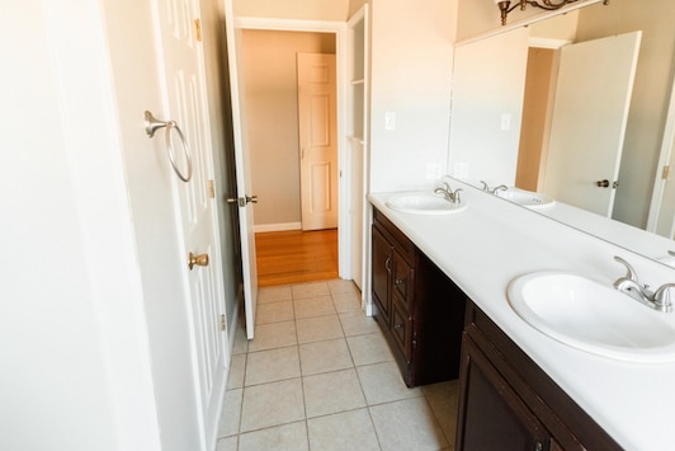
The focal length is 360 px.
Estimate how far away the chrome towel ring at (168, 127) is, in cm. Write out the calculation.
Opposite edges: (144, 111), (192, 176)
Physical size ≈ 21.8 cm
Size in pixels = √((192 − 144)² + (176 − 111)²) = 81 px
Distance from the camera = focal length × physical size ÷ size in pixels = 360 × 21.8 ÷ 81 = 96.9 cm
